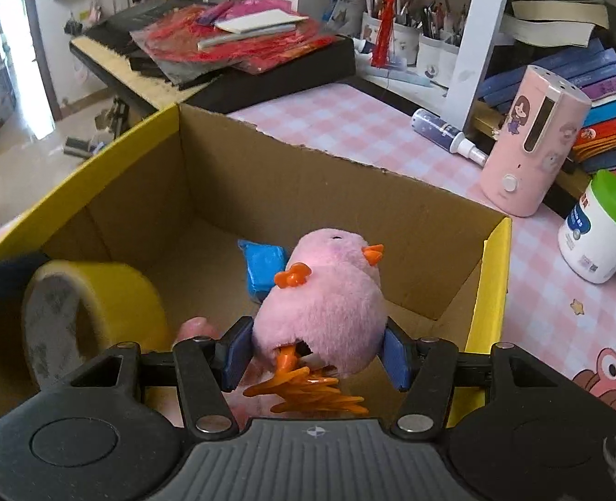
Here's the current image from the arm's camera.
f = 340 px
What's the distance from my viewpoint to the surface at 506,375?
7.0 centimetres
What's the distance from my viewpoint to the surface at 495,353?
8.3 centimetres
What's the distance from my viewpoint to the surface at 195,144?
23.6 centimetres
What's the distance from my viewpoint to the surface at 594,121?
32.2 centimetres
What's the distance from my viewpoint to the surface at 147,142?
20.9 centimetres
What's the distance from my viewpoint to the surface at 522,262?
30.3 centimetres
